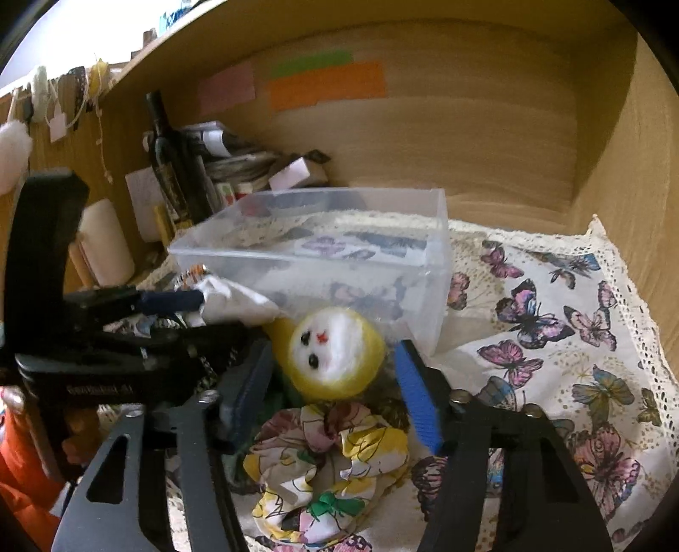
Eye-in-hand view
Question: Estimate the camera's range to point (x=273, y=399). Answer in inches.
Answer: 5.7 in

Question: How much more remote from the camera is point (x=427, y=122) than the floral scrunchie seen at (x=331, y=463)? Answer in inches.
Answer: 8.0 in

Question: Are the camera and the butterfly cloth seen at (x=551, y=322) separated by more than 20 in? (Y/N)
Answer: N

Question: please estimate depth for point (x=262, y=468)
Answer in inches.
Answer: 4.2 in

Question: Do you think point (x=420, y=251) or point (x=388, y=309) is closer to the camera?
Answer: Point (x=388, y=309)

Question: Of point (x=464, y=266) and point (x=191, y=170), which sits deeper in the scene?
Answer: Point (x=191, y=170)

